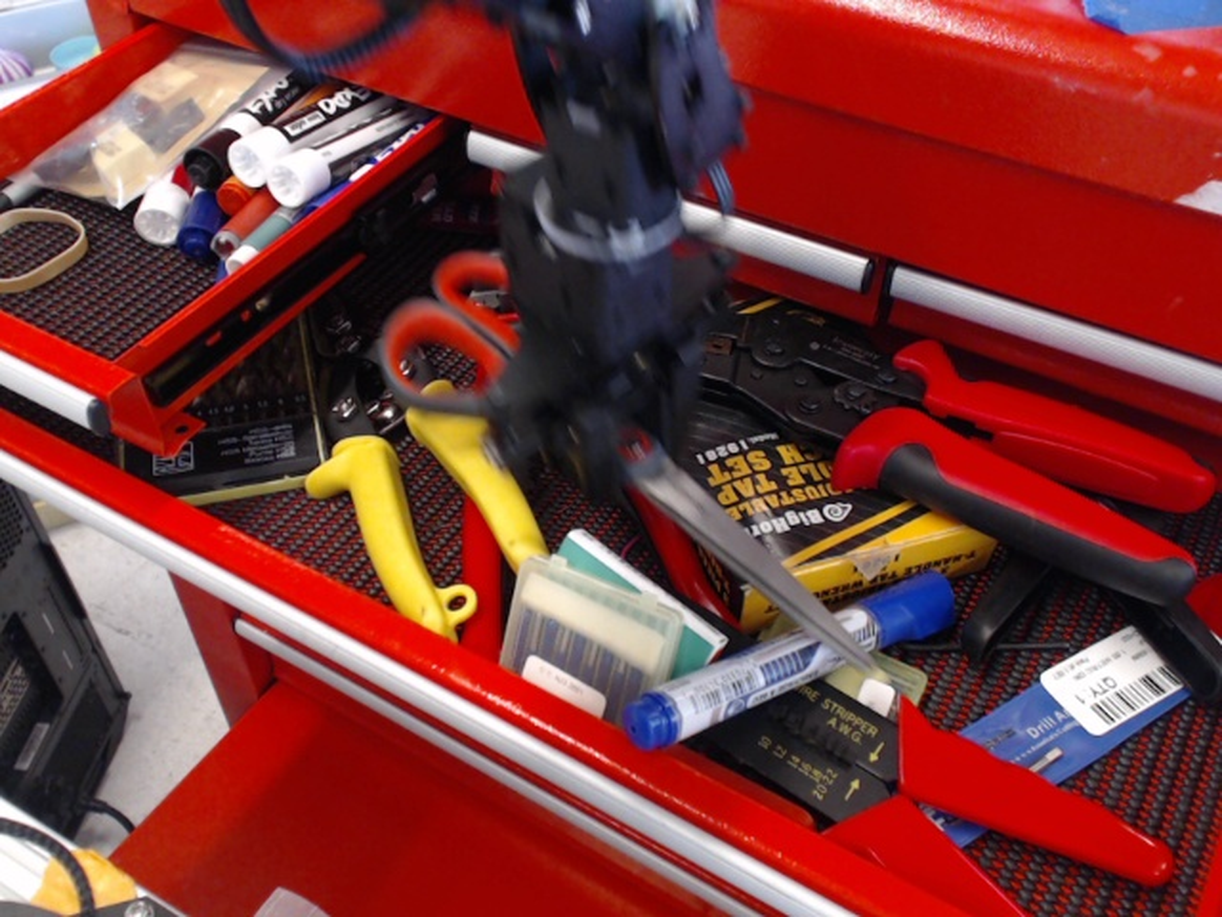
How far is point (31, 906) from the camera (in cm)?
25.8
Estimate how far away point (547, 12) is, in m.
0.222
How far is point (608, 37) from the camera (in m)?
0.241
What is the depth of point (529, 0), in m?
0.220
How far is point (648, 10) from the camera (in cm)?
24.8
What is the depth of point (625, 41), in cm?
24.8
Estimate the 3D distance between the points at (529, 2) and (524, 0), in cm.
0.1
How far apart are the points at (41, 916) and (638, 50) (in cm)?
23.2
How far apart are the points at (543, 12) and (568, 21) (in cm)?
0.5
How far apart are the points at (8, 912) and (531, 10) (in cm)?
22.5
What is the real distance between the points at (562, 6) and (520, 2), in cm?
0.8
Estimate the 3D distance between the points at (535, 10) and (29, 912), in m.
0.222
